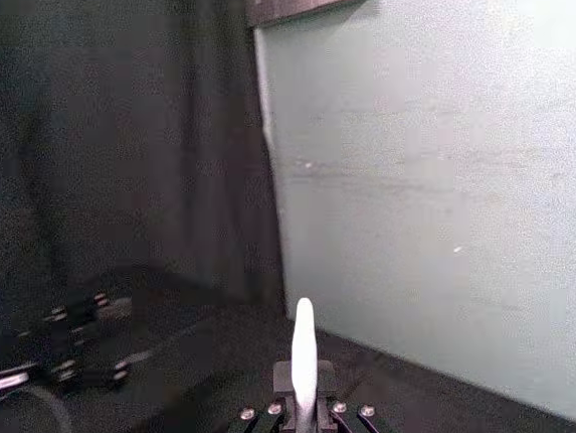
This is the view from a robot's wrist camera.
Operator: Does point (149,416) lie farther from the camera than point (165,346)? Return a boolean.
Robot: False
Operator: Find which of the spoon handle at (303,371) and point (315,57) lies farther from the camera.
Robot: Comparing point (315,57) and the spoon handle at (303,371), the more distant object is point (315,57).
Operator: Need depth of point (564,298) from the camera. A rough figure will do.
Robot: Measured from the camera, point (564,298) is 62 cm away.
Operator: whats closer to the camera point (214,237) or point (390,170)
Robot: Comparing point (214,237) with point (390,170), the nearer to the camera is point (390,170).
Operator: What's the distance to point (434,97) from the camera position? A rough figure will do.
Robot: Looking through the camera, point (434,97) is about 66 cm away.
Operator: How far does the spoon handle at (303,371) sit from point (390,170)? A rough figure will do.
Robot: Point (390,170) and the spoon handle at (303,371) are 65 cm apart.
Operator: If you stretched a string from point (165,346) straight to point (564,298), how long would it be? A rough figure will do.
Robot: The actual distance between point (165,346) and point (564,298) is close to 60 cm.
